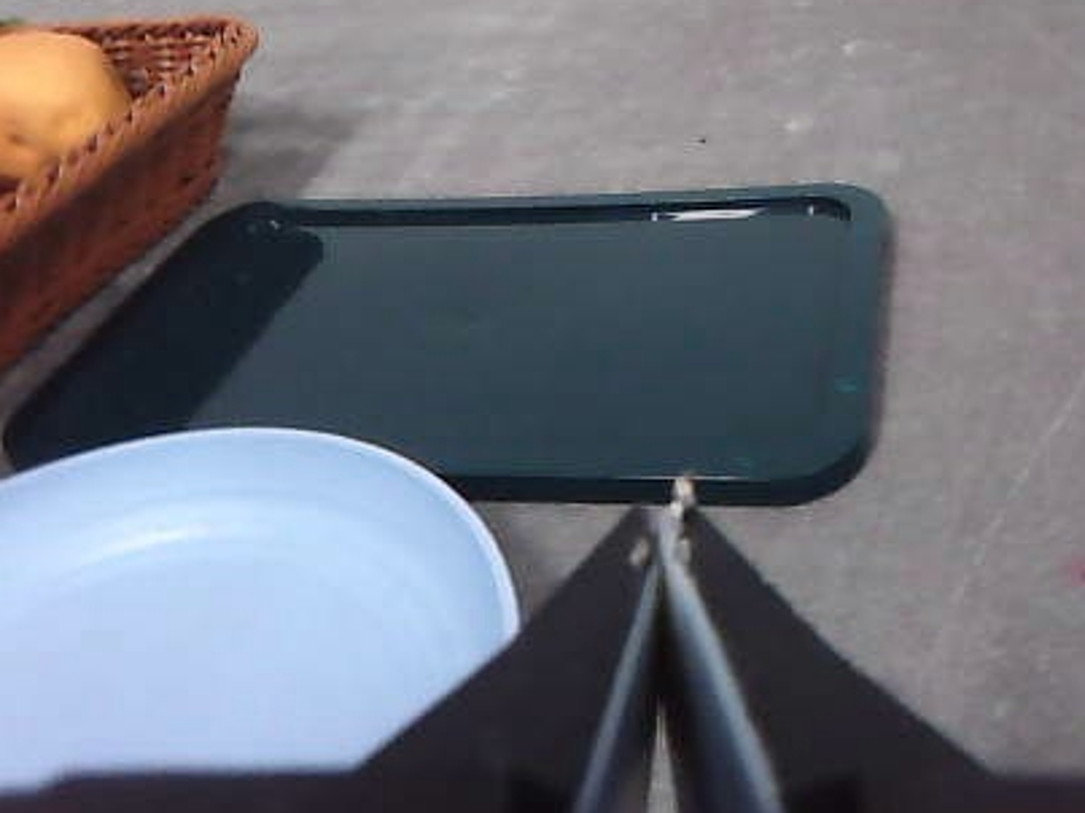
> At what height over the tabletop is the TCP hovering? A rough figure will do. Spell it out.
twelve centimetres
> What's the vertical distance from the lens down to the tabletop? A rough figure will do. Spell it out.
twenty-two centimetres
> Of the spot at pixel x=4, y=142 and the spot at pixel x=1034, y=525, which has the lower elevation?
the spot at pixel x=1034, y=525
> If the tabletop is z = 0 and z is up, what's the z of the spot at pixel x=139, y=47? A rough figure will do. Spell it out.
five centimetres
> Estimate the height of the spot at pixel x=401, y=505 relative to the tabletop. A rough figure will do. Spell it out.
two centimetres
